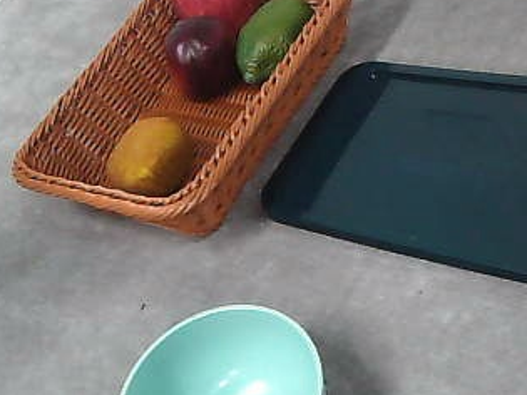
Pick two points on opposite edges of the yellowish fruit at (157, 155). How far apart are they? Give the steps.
True size: about 5.9 cm
Edge pixels: (114, 147), (193, 163)
Size in pixels = sqrt((193 - 114)^2 + (163 - 147)^2) = 81 px
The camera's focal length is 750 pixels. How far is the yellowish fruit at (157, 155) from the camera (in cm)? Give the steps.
Distance = focal length * true size / size in pixels = 750 * 5.9 / 81 = 54.6 cm
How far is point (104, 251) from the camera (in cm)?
59.0
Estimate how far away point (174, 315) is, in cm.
52.6
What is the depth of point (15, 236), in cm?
63.9
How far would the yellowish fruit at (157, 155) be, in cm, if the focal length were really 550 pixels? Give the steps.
Distance = focal length * true size / size in pixels = 550 * 5.9 / 81 = 40.1 cm
